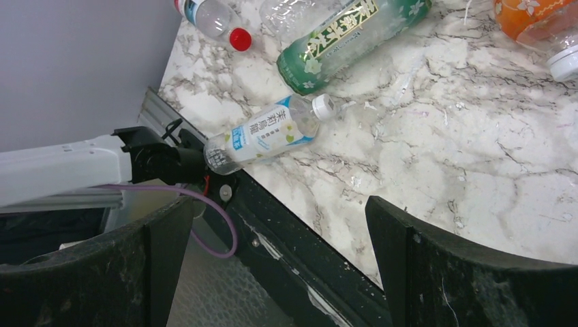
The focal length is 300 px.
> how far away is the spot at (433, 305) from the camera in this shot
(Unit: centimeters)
Its depth is about 8 centimeters.
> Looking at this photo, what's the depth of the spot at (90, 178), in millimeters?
382 millimeters from the camera.
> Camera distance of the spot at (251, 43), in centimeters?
Close to 46 centimeters.
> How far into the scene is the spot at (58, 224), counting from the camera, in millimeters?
The depth is 743 millimeters.
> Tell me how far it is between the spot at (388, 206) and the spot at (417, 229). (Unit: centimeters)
The distance is about 3 centimeters.
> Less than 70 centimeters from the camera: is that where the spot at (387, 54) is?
Yes.
